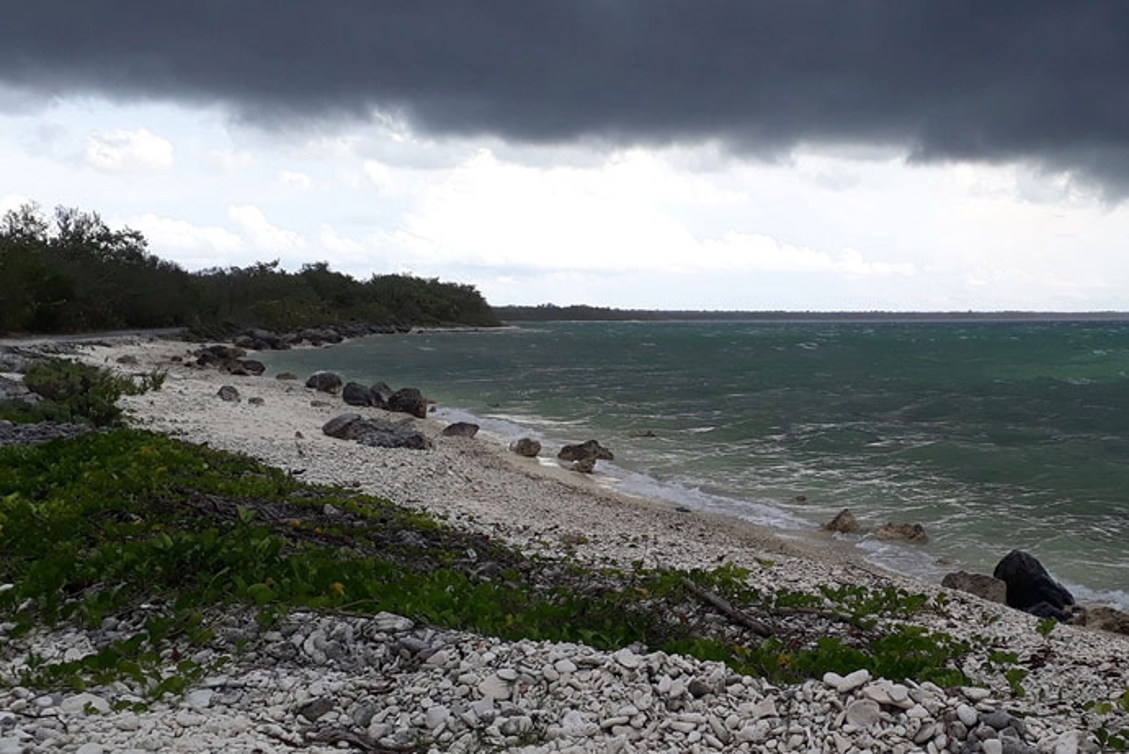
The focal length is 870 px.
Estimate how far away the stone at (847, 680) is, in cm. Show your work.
Endpoints: (823, 682), (872, 677)
Actual size ≈ 39.8 cm
Apparent size = √((872 - 823)² + (682 - 677)²) = 49 px
Distance from the camera = focal length · actual size / apparent size = 870 · 39.8 / 49 = 706.7 cm
